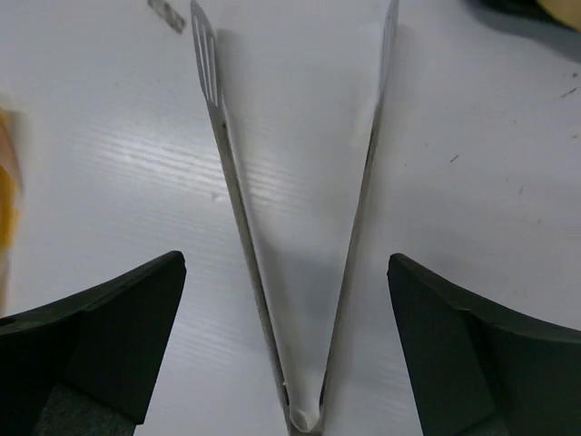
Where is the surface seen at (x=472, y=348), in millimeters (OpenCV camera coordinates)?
(38, 29, 78)

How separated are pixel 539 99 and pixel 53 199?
32.2 centimetres

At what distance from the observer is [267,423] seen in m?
0.235

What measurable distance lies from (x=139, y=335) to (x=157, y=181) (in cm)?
14.2

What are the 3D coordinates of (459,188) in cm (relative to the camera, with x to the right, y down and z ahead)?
(10.2, -1.7, 22.6)

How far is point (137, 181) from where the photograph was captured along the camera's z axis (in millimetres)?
232

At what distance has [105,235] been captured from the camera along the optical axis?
0.234m

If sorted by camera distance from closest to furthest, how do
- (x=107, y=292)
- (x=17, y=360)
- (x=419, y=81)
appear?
(x=17, y=360) → (x=107, y=292) → (x=419, y=81)

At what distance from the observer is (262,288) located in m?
0.232

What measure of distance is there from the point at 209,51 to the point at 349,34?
0.090 meters

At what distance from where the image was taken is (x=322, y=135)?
0.227 meters

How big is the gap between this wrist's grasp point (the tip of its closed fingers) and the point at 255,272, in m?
0.087

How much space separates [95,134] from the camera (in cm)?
23.2

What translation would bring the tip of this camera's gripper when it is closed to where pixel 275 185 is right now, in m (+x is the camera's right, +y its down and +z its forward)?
(-0.009, -0.038, 0.080)

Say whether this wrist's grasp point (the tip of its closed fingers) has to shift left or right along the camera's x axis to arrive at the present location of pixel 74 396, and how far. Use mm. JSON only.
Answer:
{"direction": "left", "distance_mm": 44}

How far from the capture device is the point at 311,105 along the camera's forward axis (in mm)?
227

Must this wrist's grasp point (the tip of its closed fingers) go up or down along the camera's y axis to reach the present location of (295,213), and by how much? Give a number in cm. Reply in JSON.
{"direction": "up", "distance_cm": 2.0}

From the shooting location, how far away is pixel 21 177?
234mm

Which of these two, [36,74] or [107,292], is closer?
[107,292]

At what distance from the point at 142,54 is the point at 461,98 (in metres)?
0.206

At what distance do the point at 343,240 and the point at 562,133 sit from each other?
15.4cm

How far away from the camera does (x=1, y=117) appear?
0.747ft

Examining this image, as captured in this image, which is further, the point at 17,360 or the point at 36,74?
the point at 36,74

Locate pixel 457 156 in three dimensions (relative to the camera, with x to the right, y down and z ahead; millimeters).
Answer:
(101, -37, 225)

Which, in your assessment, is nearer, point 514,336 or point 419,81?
point 514,336

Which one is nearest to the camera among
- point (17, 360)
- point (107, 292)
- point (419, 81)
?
point (17, 360)

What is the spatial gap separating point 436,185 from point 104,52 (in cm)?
23.1
